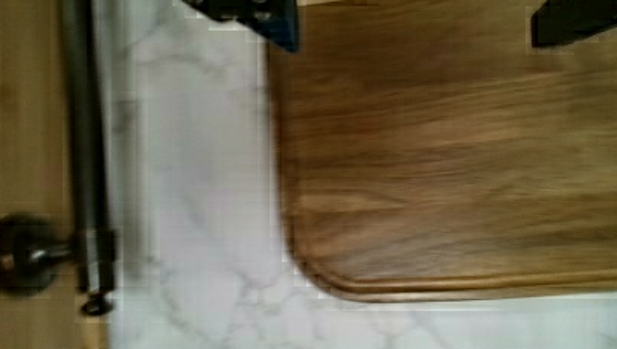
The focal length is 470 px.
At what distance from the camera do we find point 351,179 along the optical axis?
33.7 centimetres

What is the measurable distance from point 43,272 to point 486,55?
322mm

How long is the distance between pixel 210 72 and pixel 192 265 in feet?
0.50

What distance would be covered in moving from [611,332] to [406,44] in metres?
0.24

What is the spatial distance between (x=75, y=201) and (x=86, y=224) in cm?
1.6

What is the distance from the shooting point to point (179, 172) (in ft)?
1.21

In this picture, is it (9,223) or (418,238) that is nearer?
(9,223)

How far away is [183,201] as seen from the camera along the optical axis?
36.6cm

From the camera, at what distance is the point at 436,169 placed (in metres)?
0.33

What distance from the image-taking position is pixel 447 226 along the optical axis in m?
0.32

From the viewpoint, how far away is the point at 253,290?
350 mm

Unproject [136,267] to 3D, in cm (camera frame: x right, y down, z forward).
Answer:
(-13.1, 7.1, 36.4)

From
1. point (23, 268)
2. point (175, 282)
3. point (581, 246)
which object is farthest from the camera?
point (175, 282)

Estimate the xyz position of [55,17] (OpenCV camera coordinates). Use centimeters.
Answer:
(-18.0, -11.2, 33.9)

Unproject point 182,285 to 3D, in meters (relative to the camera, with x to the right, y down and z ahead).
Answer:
(-0.095, 0.084, 0.358)

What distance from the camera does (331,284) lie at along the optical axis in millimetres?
329

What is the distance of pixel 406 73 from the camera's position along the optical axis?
34.0cm

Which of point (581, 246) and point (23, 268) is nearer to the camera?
point (23, 268)

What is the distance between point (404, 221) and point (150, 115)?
216 millimetres

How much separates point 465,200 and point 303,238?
0.12m

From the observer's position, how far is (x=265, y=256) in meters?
0.35

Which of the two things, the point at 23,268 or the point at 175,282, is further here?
the point at 175,282

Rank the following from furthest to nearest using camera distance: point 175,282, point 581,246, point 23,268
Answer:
point 175,282
point 581,246
point 23,268
